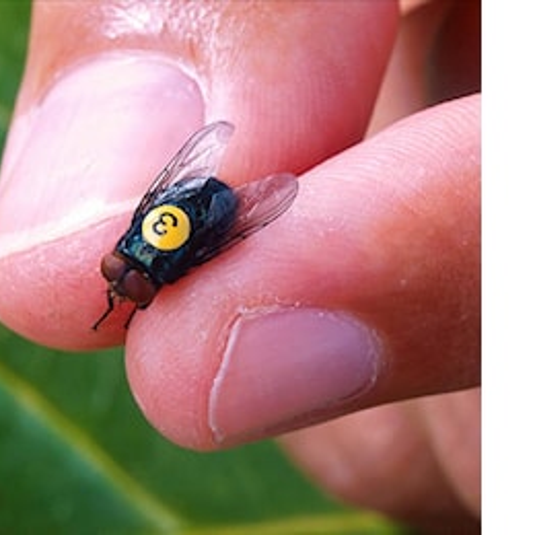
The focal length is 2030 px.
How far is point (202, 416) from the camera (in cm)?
11.5
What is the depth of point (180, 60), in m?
0.12
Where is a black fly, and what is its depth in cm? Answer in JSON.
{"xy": [190, 219], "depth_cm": 11.6}
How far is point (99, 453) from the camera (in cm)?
15.9
